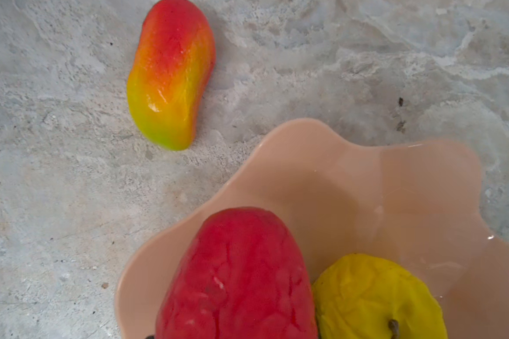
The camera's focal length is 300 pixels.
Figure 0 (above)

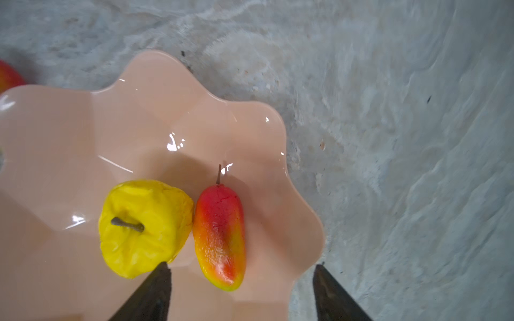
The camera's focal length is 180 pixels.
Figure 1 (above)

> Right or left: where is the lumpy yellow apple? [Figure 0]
right
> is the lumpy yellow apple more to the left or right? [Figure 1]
left
